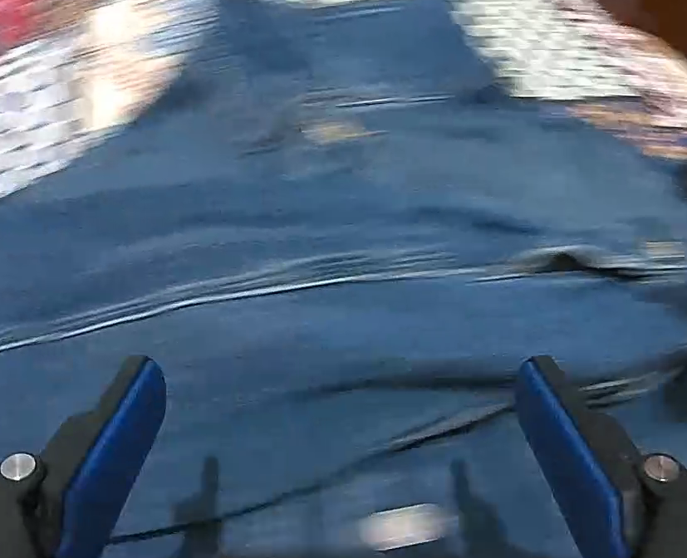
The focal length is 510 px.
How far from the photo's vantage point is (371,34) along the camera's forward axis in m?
0.300

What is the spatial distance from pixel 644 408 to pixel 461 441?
0.295 ft

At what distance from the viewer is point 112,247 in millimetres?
255

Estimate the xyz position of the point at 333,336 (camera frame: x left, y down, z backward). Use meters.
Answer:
(0.004, 0.026, -0.229)

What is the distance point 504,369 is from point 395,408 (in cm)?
5.4

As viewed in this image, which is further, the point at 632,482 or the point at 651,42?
the point at 651,42

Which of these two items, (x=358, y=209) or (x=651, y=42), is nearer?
(x=358, y=209)

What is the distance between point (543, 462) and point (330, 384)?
0.423 ft

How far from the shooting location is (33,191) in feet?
0.958

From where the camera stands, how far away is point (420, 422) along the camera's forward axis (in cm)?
20.8

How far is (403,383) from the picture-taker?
0.717 feet

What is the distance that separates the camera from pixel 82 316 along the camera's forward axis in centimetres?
24.2

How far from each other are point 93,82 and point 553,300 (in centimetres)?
33.4

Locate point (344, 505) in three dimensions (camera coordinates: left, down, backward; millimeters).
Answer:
(0, 89, -186)

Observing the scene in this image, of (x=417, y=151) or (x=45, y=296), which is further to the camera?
(x=417, y=151)

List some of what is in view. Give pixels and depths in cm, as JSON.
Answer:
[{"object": "jacket", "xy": [340, 232], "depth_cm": 25.7}]

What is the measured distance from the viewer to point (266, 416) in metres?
0.211

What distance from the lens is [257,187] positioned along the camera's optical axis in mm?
266
